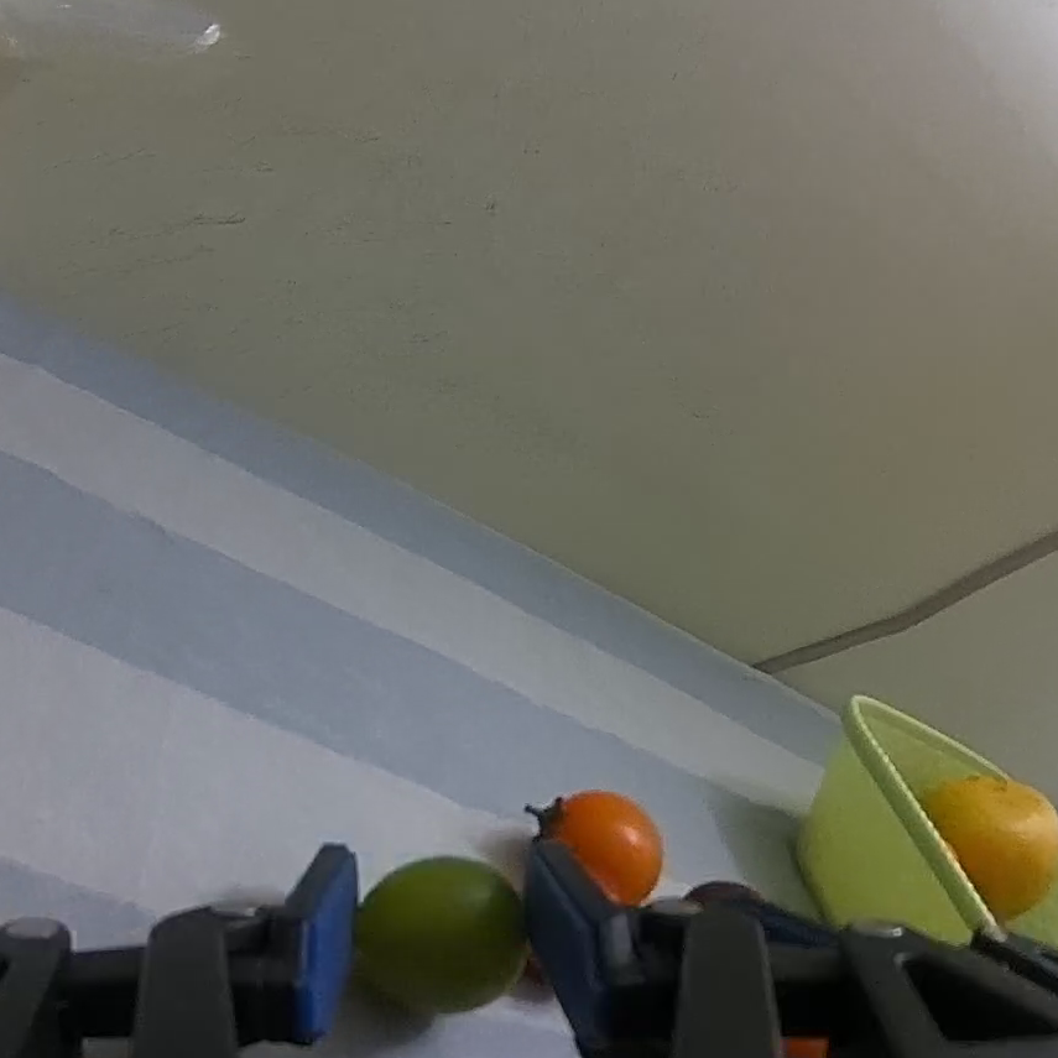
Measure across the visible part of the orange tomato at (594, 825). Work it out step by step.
Physical span ≈ 3.0 cm
Edge pixels: (561, 797), (657, 879)
Apparent span = √((657 - 561)² + (879 - 797)²) = 126 px
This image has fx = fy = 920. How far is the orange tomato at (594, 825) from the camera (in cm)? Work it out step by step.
Depth = focal length · physical span / apparent span = 920 · 3.0 / 126 = 21.9 cm
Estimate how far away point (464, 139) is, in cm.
28.9
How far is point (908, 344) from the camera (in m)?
0.355
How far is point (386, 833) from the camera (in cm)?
19.9
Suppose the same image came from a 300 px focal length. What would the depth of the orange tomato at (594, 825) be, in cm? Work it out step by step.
Depth = focal length · physical span / apparent span = 300 · 3.0 / 126 = 7.1 cm
